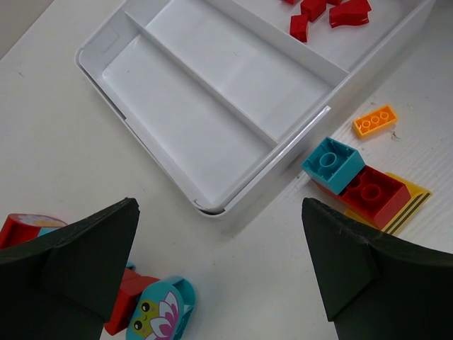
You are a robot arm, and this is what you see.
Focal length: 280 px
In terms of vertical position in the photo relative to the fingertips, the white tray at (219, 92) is further up.
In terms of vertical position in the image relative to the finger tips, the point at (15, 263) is further down.
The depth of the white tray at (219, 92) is 10.7 in.
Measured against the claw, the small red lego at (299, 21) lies right.
